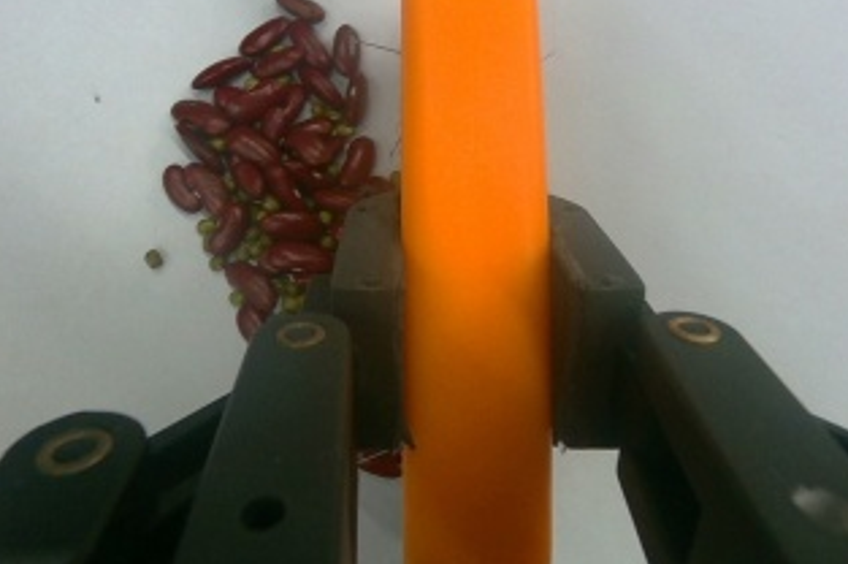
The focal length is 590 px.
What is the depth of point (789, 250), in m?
0.18
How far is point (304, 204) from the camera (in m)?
0.16
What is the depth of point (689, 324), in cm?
7.4
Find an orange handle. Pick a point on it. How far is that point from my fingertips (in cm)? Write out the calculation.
Where the fingertips would meet: pixel (465, 283), depth ≈ 11.2 cm
Orange handle: pixel (478, 372), depth ≈ 8.3 cm
Ahead = object depth - fingertip depth = 8.3 - 11.2 = -2.9 cm
Right of the fingertips ≈ -0.1 cm
Down from the fingertips ≈ 1.1 cm
Straight-line distance = √(ahead² + right² + down²) = √((-2.9)² + (-0.1)² + 1.1²) = 3.1 cm
